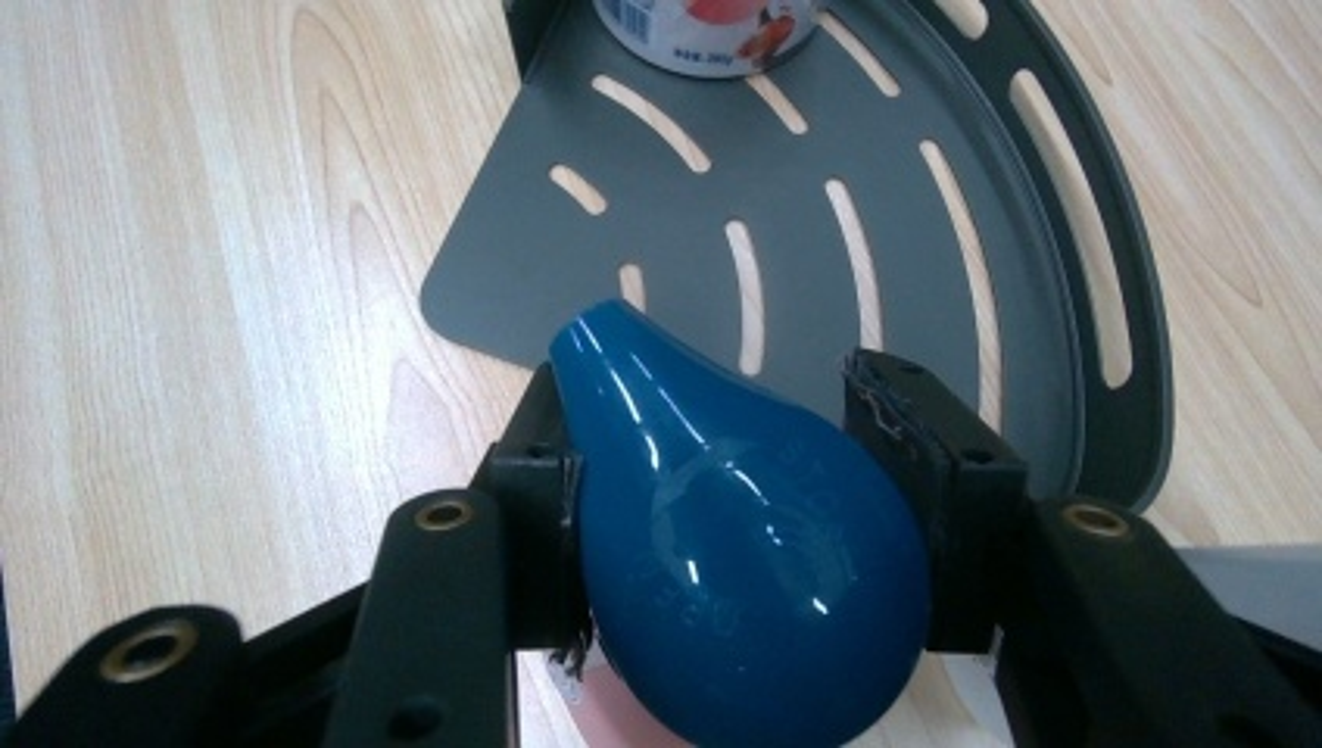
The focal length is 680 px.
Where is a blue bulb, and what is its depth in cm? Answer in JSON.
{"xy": [734, 540], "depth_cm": 7.1}
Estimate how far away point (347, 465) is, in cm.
21.2
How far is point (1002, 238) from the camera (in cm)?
24.1
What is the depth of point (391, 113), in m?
0.246
